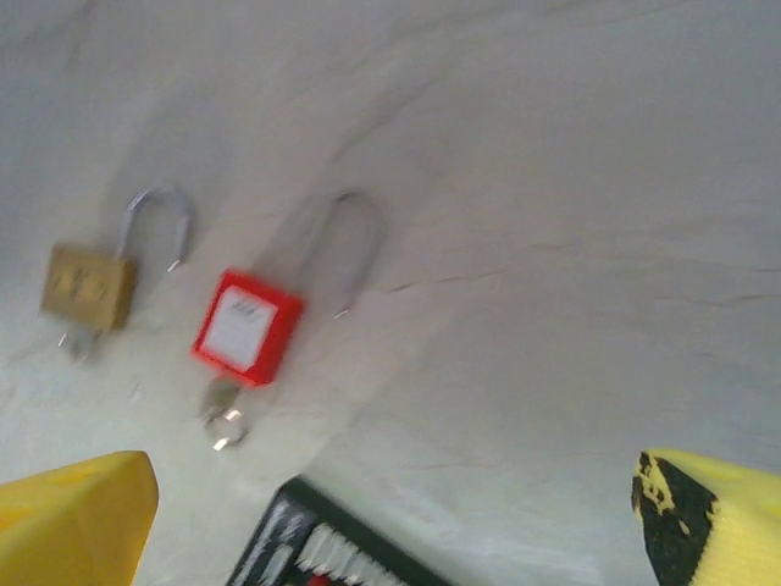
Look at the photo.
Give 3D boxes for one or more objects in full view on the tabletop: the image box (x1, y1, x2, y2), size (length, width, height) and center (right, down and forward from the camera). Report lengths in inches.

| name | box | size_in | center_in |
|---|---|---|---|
| brass padlock | [40, 190, 192, 363] | [4.3, 2.2, 0.7] | [-6.0, -0.4, 10.1] |

